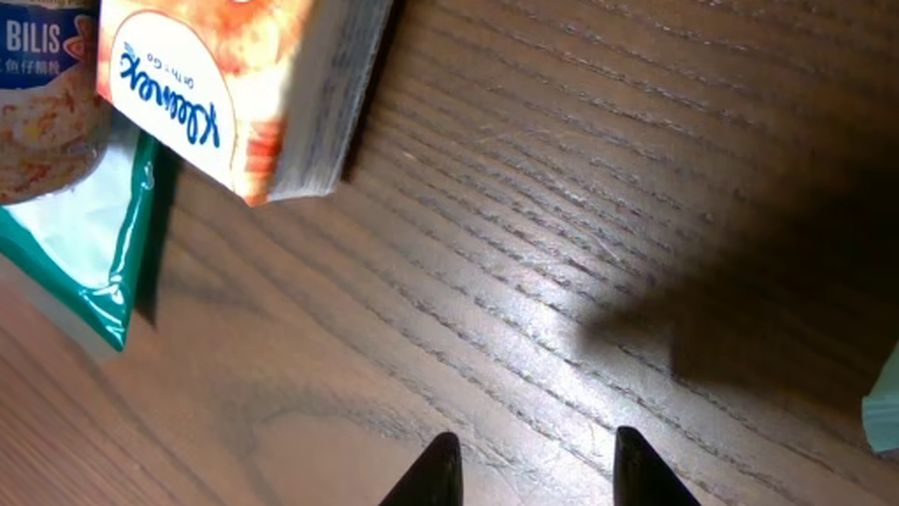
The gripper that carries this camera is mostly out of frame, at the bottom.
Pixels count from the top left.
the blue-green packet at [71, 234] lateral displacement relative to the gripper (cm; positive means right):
-13
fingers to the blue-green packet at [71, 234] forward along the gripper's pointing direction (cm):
8
